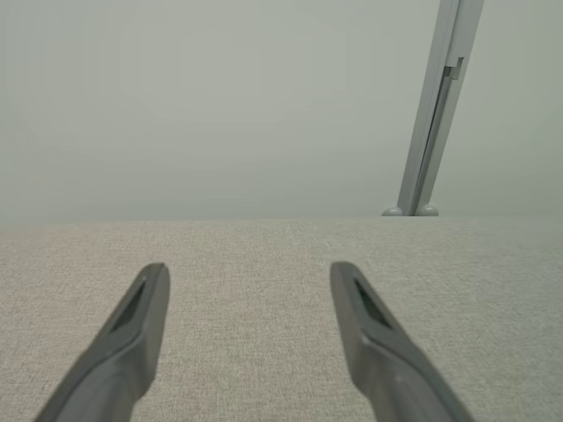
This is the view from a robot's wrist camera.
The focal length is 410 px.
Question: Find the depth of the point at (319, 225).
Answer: Close to 44.5 cm.

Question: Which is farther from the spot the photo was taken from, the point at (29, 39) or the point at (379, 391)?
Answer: The point at (29, 39) lies farther out.

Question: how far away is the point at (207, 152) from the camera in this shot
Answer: The camera is 70.7 cm from the point at (207, 152).

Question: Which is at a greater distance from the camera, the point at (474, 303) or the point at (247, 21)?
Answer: The point at (247, 21) is the more distant one.

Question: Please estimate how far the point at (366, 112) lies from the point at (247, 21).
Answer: Roughly 24.3 cm.

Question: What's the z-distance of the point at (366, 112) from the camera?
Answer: I'd say 71.0 cm.

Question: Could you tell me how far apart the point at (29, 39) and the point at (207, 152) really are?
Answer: Close to 31.3 cm.

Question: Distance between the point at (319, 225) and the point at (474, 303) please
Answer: About 17.7 cm, straight-line.

